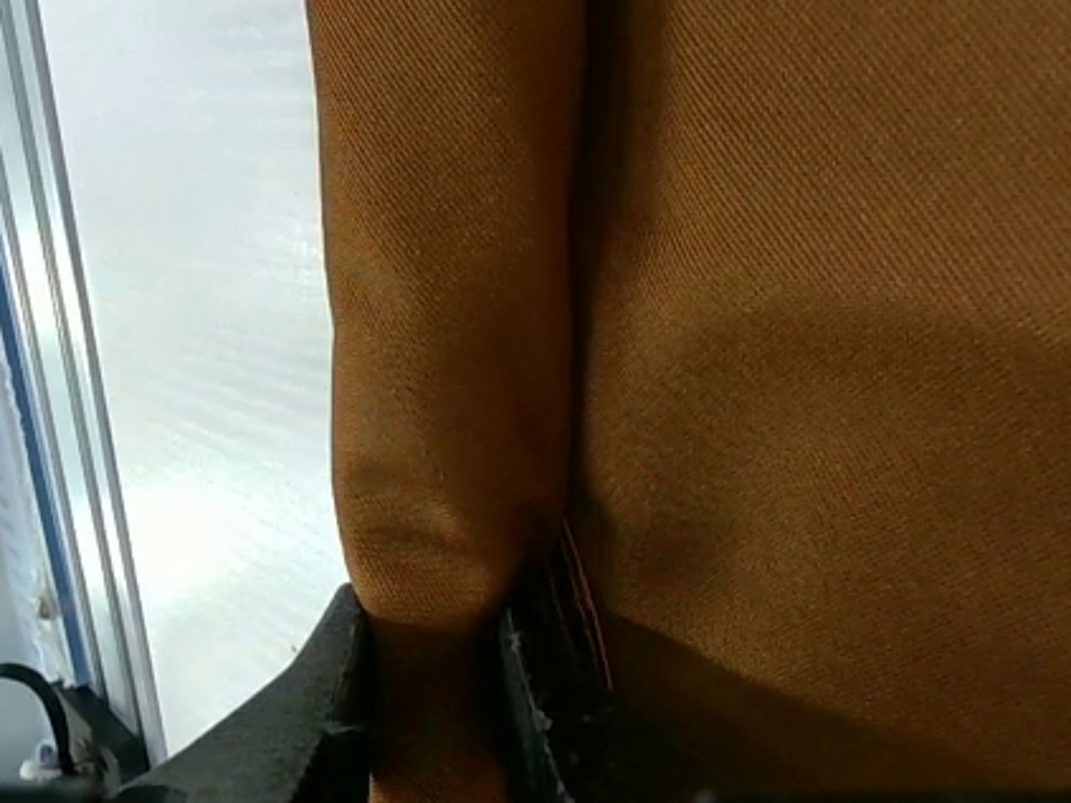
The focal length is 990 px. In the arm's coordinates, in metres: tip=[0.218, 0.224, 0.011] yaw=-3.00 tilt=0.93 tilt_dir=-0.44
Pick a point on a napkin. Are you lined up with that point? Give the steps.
Napkin: pixel (436, 606)
Going straight down, the gripper lands at: (489, 595)
Offset right in the picture ≈ 0.014 m (measured parallel to the ground, though from here the point appears left of the landing spot)
Offset up in the picture ≈ 0.013 m
Picture right, in the arm's axes = (cos(yaw), sin(yaw)) = (cos(-3.00), sin(-3.00)) = (-0.990, -0.141)
Picture up, in the arm's axes = (-sin(yaw), cos(yaw)) = (0.141, -0.990)
Move = offset right × picture right + offset up × picture up = 0.014 × (-0.990, -0.141) + 0.013 × (0.141, -0.990) = (-0.012, -0.015) m
New position = tip + move = (0.218, 0.224) + (-0.012, -0.015) = (0.206, 0.209) m
Distance to move = √((-0.012)² + (-0.015)²) = 0.019 m
Lined up (within 0.02 m)? 0.019 < 0.02, so yes
